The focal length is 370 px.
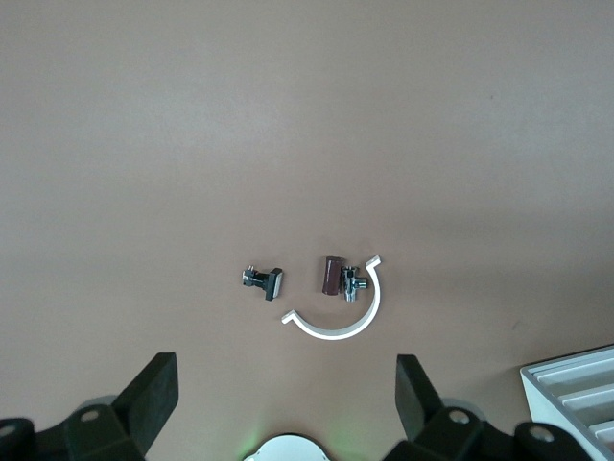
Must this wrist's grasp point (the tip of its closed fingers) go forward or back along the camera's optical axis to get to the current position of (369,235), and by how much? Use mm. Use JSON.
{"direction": "forward", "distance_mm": 460}

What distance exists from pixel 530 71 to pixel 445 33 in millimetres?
142

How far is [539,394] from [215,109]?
2.262 feet

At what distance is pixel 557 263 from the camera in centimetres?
61.5

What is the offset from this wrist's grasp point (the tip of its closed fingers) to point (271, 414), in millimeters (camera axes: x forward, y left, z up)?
(535, 62, -277)

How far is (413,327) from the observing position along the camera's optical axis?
0.650 metres

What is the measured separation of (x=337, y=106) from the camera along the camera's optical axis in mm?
587

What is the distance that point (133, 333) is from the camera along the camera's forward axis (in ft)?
2.240

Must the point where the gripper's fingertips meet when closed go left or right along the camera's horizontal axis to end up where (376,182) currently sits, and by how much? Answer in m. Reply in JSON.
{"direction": "right", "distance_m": 0.119}

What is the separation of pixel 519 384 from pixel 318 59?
655 millimetres

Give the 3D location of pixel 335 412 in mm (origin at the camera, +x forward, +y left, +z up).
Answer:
(691, -47, -332)

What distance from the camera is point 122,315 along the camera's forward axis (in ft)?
2.220

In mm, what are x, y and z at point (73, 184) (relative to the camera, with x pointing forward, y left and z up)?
(635, 408, 86)

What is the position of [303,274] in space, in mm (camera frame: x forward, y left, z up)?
(643, 11, -68)

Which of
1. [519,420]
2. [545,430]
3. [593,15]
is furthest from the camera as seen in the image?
[519,420]

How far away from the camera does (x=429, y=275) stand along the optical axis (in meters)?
0.631

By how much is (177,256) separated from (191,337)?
15.2 cm

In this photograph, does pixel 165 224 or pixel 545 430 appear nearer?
pixel 545 430

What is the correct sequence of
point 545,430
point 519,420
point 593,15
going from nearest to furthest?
point 545,430 → point 593,15 → point 519,420

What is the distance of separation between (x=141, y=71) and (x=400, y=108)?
418 mm

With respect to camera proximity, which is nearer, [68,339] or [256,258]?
[256,258]

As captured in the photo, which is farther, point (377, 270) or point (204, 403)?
point (204, 403)

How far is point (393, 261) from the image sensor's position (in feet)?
2.066

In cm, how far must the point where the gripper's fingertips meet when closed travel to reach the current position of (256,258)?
48.6

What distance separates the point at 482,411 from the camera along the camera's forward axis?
67.3cm

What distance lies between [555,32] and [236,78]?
487 millimetres

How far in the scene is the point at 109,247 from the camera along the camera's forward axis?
2.143ft
